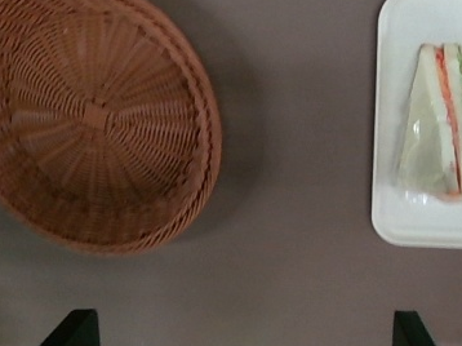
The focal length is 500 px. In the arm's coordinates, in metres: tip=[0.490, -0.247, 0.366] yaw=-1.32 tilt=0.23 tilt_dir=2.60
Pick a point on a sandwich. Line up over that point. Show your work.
Sandwich: at (445, 164)
Spot straight below the gripper: (331, 94)
Gap right in the image: about 0.105 m
Gap up in the image: about -0.045 m
Image right, in the arm's axes = (cos(yaw), sin(yaw)) = (cos(-1.32), sin(-1.32)) = (0.248, -0.969)
Image up, in the arm's axes = (-sin(yaw), cos(yaw)) = (0.969, 0.248)
Move = gap right * image right + gap up * image up = 0.105 * (0.248, -0.969) + (-0.045) * (0.969, 0.248) = (-0.018, -0.113) m
New position = tip + move = (0.490, -0.247) + (-0.018, -0.113) = (0.472, -0.360) m
Distance to move = sqrt((-0.018)^2 + (-0.113)^2) = 0.114 m
Lined up already (within 0.02 m)? 0.114 >= 0.02, so no
